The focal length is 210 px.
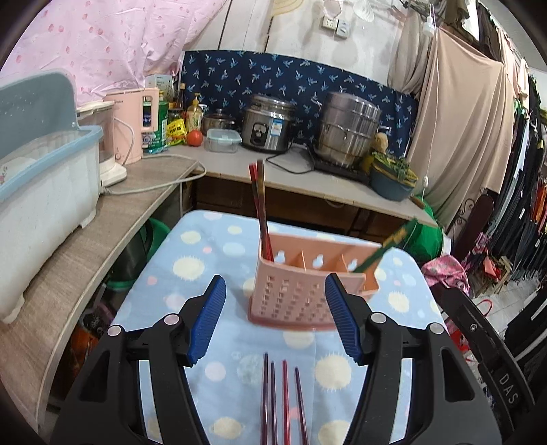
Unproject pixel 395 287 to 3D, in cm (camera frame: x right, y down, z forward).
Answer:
(29.4, 15.8, 43.3)

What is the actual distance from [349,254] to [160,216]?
0.685m

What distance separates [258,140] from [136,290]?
31.20 inches

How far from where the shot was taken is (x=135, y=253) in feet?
1.800

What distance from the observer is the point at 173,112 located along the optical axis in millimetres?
834

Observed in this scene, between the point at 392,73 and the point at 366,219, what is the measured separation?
3.359 feet

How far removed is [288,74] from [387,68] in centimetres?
70.6

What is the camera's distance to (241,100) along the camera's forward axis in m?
1.069

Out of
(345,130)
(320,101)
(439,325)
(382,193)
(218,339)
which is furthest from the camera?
(320,101)

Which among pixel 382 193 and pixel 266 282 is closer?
pixel 266 282

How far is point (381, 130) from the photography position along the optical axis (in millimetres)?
1065

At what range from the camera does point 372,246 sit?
0.985ft

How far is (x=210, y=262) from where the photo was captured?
405 millimetres

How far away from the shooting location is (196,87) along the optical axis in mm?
1009

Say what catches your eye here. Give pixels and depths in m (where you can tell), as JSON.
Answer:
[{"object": "rice cooker", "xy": [268, 123], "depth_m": 0.862}, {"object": "wooden shelf", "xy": [85, 246]}, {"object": "pink perforated utensil holder", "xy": [304, 288], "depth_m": 0.255}, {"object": "pink kettle", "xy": [133, 123]}, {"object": "steel steamer pot", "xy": [348, 130], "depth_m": 0.781}, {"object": "white-and-blue dish box", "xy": [44, 192]}]

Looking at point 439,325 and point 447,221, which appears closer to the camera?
point 439,325

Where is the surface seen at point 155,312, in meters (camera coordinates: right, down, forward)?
(-0.195, 0.148, 0.283)

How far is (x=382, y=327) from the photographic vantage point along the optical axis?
0.069 meters
